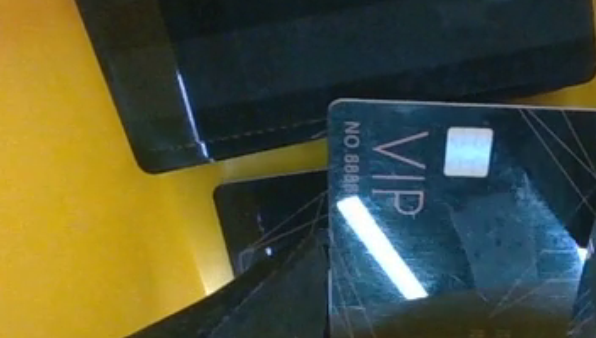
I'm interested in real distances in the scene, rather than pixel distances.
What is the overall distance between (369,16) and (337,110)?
0.018 meters

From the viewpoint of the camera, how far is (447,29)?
134 mm

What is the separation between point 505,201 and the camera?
0.454 ft

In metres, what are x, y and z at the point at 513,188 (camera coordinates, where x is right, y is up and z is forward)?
(0.042, -0.004, 0.137)

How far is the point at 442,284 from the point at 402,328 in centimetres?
1.4

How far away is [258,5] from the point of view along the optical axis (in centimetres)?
14.1

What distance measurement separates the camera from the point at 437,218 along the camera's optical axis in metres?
0.141

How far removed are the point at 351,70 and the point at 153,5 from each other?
0.127ft

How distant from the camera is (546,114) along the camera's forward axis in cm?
13.1

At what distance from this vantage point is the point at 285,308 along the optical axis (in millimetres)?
133

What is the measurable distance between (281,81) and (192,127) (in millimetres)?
20

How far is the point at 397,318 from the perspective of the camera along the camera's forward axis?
15.2 centimetres

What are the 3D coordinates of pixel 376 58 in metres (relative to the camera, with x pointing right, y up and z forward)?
(0.015, 0.021, 0.137)

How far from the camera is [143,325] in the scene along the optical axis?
0.177 metres

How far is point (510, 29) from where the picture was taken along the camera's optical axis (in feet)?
0.433

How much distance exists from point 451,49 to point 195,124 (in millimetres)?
51

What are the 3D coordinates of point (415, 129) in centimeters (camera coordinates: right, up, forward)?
(2.2, 0.7, 13.6)

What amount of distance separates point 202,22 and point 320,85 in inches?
0.97
